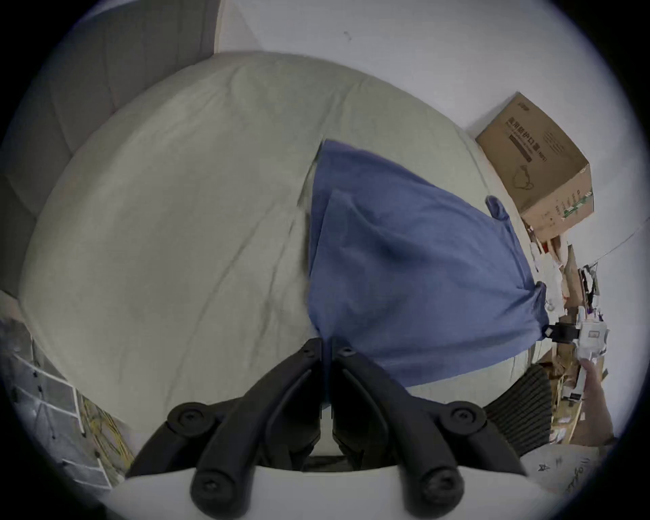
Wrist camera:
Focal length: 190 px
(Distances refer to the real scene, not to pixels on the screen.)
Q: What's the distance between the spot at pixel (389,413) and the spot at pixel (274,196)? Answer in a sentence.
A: The spot at pixel (389,413) and the spot at pixel (274,196) sit about 7.9 inches from each other.
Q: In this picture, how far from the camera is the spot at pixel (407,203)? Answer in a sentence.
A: The estimated depth of the spot at pixel (407,203) from the camera is 9.4 inches.
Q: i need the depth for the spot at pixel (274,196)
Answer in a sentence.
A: From where the picture was taken, the spot at pixel (274,196) is about 7.5 inches away.
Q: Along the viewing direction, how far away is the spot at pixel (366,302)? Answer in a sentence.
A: The picture puts the spot at pixel (366,302) at a depth of 6.9 inches.
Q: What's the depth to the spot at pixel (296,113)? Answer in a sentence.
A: Along the camera's viewing axis, the spot at pixel (296,113) is 10.5 inches out.
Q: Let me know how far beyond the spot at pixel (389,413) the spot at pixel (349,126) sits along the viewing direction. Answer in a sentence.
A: Seen from the camera, the spot at pixel (349,126) lies further off than the spot at pixel (389,413) by about 9.7 inches.
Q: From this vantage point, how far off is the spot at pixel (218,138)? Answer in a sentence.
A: The camera is separated from the spot at pixel (218,138) by 7.9 inches.
